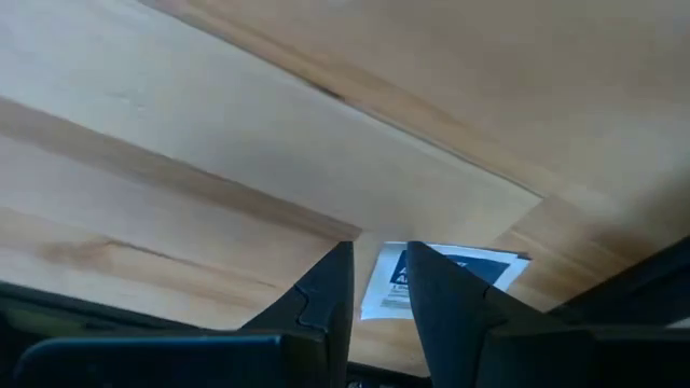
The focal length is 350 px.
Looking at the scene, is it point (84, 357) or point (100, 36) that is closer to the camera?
point (84, 357)

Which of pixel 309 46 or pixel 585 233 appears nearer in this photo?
pixel 309 46

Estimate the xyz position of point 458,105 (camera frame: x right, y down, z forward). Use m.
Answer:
(0.025, -0.020, 0.079)

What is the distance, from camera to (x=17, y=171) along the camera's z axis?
103 millimetres

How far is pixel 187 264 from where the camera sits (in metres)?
0.134

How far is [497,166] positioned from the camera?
9.2cm

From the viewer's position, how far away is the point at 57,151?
9.7 centimetres

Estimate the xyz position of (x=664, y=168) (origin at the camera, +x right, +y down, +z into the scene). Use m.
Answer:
(0.081, -0.007, 0.088)

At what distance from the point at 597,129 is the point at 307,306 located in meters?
0.078

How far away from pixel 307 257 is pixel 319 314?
6.6 cm

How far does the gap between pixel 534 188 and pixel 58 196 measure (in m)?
0.145

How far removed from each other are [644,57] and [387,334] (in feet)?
0.470

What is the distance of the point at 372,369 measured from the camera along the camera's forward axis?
0.197 metres

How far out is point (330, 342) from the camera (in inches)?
2.37

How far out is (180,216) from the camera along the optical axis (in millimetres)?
114

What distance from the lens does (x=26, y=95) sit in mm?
85

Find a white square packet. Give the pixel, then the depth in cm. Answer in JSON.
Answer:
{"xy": [390, 285], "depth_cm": 13.7}

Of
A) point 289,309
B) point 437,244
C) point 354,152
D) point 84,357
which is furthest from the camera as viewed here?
point 437,244
